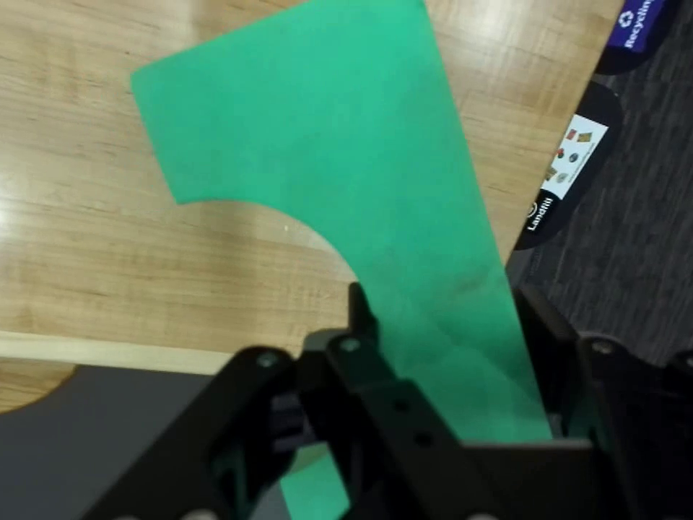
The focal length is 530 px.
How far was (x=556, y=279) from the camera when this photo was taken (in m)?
1.619

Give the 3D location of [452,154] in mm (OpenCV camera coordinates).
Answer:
(26, -26, 131)

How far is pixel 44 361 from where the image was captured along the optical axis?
0.307 metres

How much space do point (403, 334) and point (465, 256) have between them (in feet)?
0.086

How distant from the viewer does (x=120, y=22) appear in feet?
0.775

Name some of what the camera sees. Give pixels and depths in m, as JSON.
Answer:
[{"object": "green arch block", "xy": [349, 144], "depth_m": 0.135}]

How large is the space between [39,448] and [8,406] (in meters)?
0.037

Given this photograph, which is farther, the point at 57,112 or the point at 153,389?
the point at 153,389

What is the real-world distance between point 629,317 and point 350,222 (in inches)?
73.51

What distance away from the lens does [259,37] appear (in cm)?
13.3

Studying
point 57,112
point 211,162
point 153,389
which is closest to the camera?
point 211,162

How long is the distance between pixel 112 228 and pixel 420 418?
234mm

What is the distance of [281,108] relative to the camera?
136 millimetres

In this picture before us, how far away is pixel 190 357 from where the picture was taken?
0.322m

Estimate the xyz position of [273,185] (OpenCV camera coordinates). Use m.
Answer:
(-0.019, -0.020, 0.141)

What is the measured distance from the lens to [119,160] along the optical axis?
0.263 metres

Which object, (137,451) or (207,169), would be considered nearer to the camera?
(207,169)

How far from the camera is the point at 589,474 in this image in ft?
0.287
